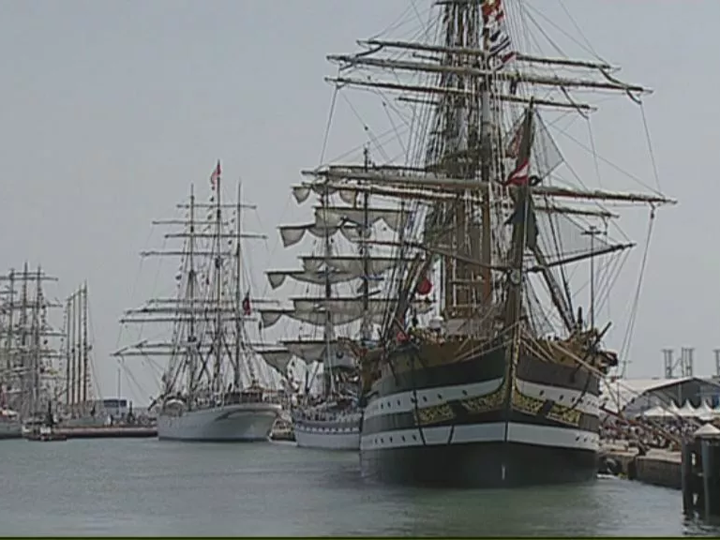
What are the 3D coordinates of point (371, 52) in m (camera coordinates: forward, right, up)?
(63.14, 0.49, 8.98)

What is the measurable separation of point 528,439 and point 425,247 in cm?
953

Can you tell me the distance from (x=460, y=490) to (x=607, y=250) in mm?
12329

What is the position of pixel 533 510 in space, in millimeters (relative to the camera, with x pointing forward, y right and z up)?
(40695, 4650, -6432)

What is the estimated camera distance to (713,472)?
1479 inches

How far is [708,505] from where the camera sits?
3758cm

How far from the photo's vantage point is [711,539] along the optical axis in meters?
33.0

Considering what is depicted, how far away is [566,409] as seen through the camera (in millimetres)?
50510

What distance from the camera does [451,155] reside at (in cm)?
6516

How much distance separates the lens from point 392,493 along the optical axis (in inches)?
1969

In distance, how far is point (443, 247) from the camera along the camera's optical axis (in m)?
57.8

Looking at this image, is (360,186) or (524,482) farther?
(360,186)

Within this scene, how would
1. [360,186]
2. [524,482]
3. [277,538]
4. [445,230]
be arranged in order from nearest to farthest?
1. [277,538]
2. [524,482]
3. [445,230]
4. [360,186]

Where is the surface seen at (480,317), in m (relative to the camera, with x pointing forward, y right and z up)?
(54.15, 4.28, -1.68)

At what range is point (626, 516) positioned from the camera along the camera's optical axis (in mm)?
40406

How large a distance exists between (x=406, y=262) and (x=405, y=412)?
45.8 ft

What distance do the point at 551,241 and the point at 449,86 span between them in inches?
577

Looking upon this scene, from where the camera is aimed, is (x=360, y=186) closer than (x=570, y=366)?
No

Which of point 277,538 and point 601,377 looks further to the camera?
point 601,377

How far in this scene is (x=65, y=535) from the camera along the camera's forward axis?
36970 millimetres

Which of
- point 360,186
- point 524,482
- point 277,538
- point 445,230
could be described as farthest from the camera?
point 360,186

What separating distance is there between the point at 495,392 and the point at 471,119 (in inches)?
739

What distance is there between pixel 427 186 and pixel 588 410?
12.0m
